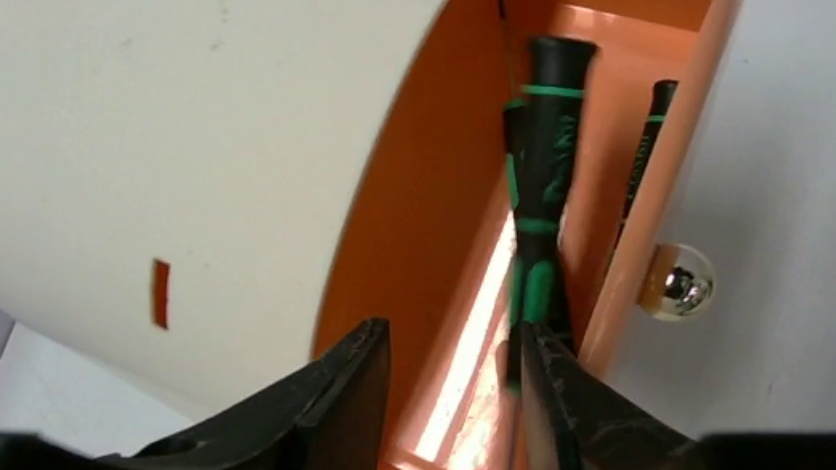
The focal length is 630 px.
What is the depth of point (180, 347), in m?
0.19
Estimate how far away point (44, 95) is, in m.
0.20
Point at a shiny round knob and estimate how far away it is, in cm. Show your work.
Position in the image: (677, 287)
Endpoints: (667, 320), (692, 247)
Size in pixels = √((692 − 667)² + (320 − 247)²) = 77 px
Actual size ≈ 2.2 cm
Depth = focal length × actual size ÷ size in pixels = 630 × 2.2 ÷ 77 = 18.0 cm
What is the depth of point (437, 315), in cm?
22.6
